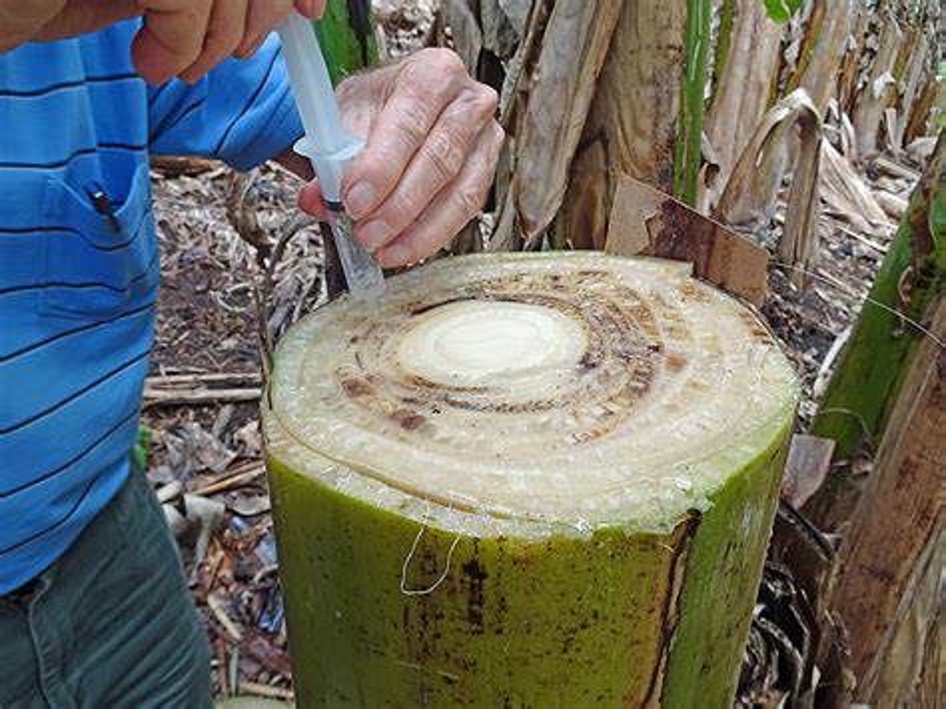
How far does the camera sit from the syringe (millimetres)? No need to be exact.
811 millimeters
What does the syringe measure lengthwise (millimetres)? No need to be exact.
165 millimeters
